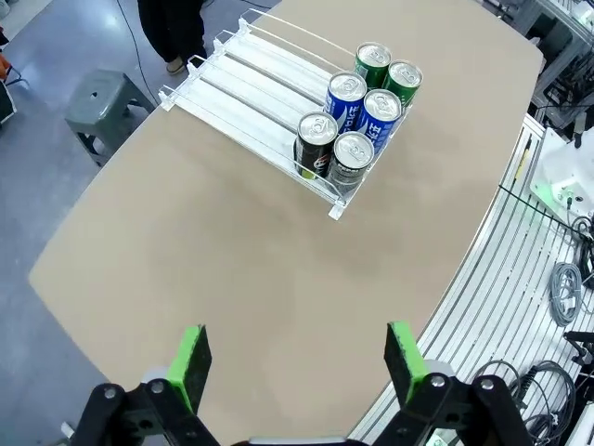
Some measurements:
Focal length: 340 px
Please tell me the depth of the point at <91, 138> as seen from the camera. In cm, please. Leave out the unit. 134.3
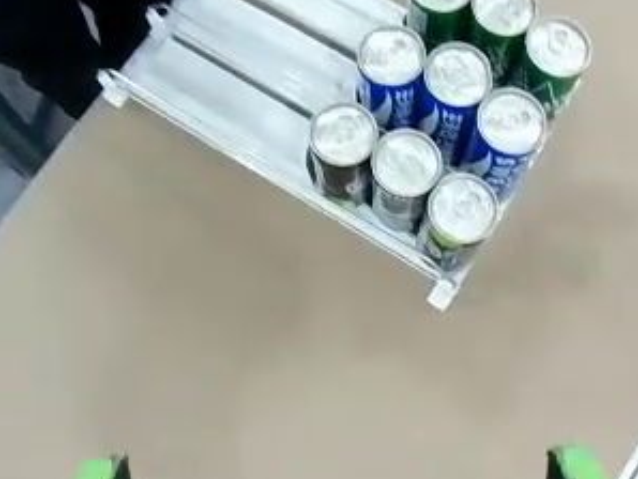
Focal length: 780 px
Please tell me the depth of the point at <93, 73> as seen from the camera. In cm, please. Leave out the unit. 112.2
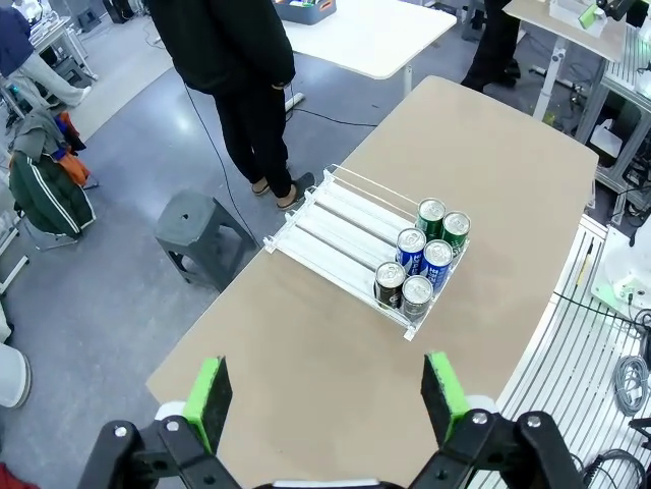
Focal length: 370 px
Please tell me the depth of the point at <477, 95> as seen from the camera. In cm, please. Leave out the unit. 99.7
